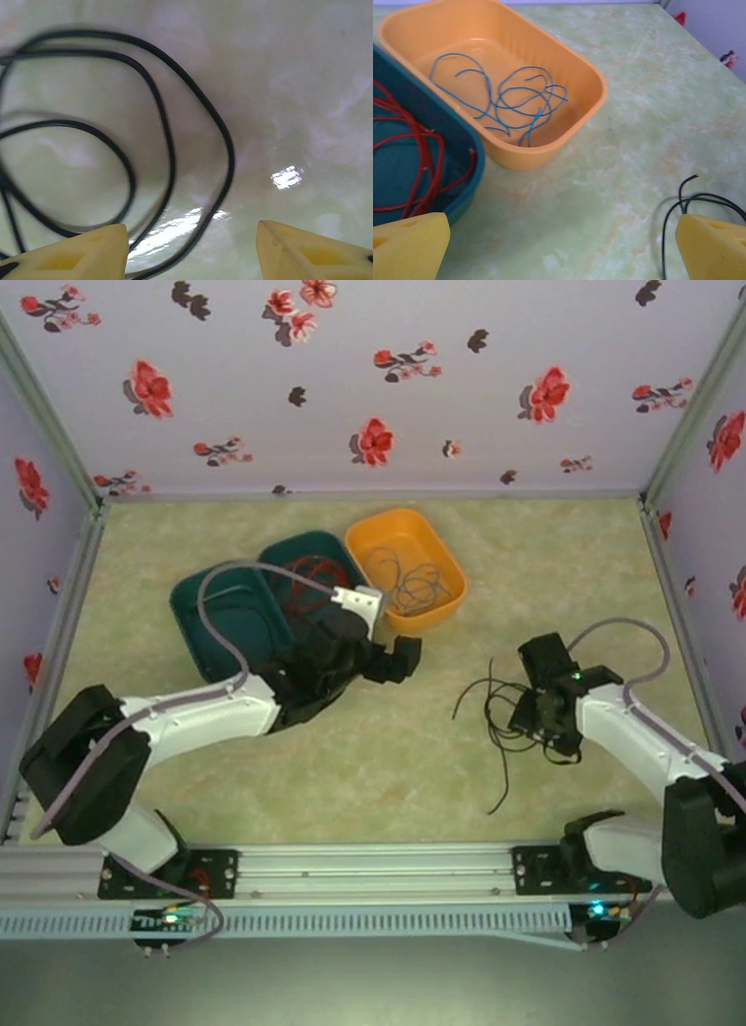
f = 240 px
Which is farther out, the spot at 185,21 or the spot at 59,201?
(A) the spot at 185,21
(B) the spot at 59,201
Answer:
(B)
Calculate the distance from the spot at 196,137 to the spot at 185,21.
(A) 1.6 cm
(B) 2.8 cm
(C) 4.9 cm
(D) 8.5 cm
Answer:
(C)
What's the camera depth reading for the spot at 302,24?
(A) 9.7 cm
(B) 3.3 cm
(C) 5.7 cm
Answer:
(A)
depth of the spot at 290,185
(A) 33.1 cm
(B) 11.1 cm
(C) 57.0 cm
(D) 19.2 cm
Answer:
(B)
Any idea how far the spot at 290,185 is from the spot at 243,52?
(A) 12.3 cm
(B) 6.4 cm
Answer:
(B)
Please compute the straight-line distance between the spot at 147,32 and the spot at 302,24.
(A) 6.4 cm
(B) 13.5 cm
Answer:
(A)
What is the distance between the camera and the spot at 243,52?
(A) 10.0 cm
(B) 5.3 cm
(C) 19.1 cm
Answer:
(A)
